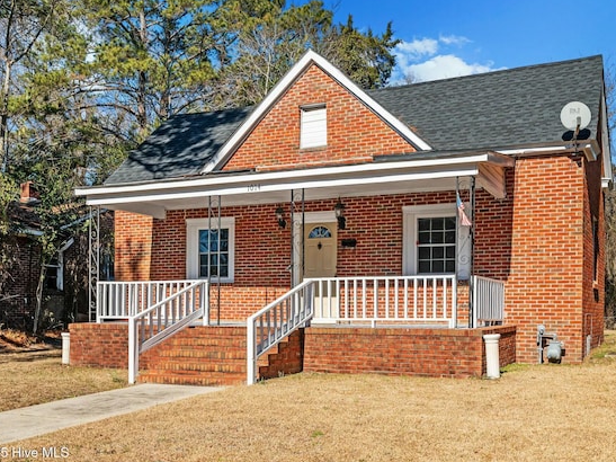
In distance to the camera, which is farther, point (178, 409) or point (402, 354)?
point (402, 354)

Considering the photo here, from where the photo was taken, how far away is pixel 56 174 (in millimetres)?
22735

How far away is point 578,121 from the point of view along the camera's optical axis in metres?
13.4

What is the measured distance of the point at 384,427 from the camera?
25.4ft

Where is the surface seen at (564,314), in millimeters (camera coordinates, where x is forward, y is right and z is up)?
(13885, 4819, -1575)

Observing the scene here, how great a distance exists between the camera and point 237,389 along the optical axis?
1090 cm

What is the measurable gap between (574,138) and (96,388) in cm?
928

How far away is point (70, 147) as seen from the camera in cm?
2763

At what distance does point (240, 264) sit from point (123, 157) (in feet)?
38.7

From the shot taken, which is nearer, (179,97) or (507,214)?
(507,214)

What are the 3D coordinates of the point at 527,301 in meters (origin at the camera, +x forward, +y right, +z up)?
(14.17, 4.20, -1.35)

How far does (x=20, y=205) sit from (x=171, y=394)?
19.2 metres

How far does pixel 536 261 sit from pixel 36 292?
54.9 ft

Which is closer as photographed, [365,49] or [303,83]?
[303,83]

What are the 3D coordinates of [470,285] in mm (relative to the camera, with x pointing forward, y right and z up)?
(12362, 2701, -910)

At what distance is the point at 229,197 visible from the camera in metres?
16.7

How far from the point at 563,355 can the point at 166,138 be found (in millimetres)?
11917

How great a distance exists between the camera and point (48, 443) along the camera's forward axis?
7.22 m

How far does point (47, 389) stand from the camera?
1127 centimetres

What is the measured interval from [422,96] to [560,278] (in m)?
6.00

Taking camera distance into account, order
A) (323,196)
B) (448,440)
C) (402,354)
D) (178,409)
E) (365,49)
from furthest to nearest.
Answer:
(365,49), (323,196), (402,354), (178,409), (448,440)

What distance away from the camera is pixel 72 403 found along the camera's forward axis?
9.90m

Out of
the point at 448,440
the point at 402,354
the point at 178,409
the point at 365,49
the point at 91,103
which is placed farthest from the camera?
the point at 365,49
